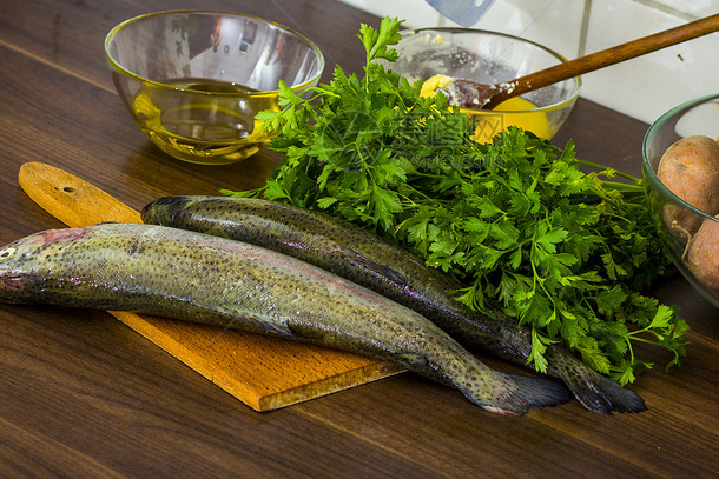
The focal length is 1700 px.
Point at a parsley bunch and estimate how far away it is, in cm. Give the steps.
Pixel: (480, 208)
Edge pixels: (282, 88), (685, 328)
Apparent size = sqrt((685 - 282)^2 + (328 - 88)^2) = 469 px
Actual size ≈ 25.0 cm
Depth = focal length * actual size / apparent size = 1700 * 25.0 / 469 = 90.6 cm
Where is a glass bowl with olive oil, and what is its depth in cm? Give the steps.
Pixel: (208, 79)
Edge pixels: (113, 79), (321, 74)
Apparent size = sqrt((321 - 113)^2 + (79 - 74)^2) = 208 px
Actual size ≈ 13.1 cm
Depth = focal length * actual size / apparent size = 1700 * 13.1 / 208 = 107.1 cm
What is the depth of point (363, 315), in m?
0.854
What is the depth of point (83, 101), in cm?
108.4
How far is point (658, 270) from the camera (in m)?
0.944
